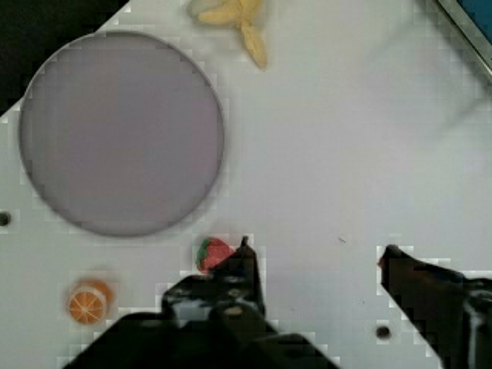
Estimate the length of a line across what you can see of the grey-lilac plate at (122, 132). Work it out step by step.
True size ≈ 24.1 cm
Opposite edges: (122, 31), (122, 236)
Size in the image = 236 − 31 = 205 px
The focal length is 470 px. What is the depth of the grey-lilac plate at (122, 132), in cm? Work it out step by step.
Depth = focal length × true size ÷ size in the image = 470 × 24.1 ÷ 205 = 55.3 cm
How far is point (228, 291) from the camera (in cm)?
12.3
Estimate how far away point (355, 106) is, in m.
0.589
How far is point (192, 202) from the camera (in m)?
0.571
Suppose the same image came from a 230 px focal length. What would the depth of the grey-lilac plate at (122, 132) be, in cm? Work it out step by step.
Depth = focal length × true size ÷ size in the image = 230 × 24.1 ÷ 205 = 27.0 cm
